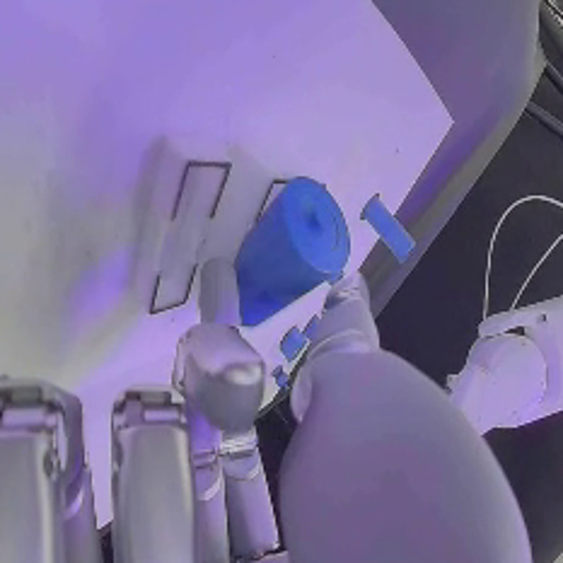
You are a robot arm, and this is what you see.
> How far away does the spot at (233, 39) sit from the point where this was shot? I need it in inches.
3.7 in.
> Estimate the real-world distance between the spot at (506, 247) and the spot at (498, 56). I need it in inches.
Around 17.3 in.
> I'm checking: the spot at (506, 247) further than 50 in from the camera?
No
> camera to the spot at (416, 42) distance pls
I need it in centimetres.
Roughly 16.2 cm from the viewpoint.
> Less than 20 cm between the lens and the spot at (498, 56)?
No
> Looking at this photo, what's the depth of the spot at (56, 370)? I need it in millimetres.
Somewhere near 113 mm.
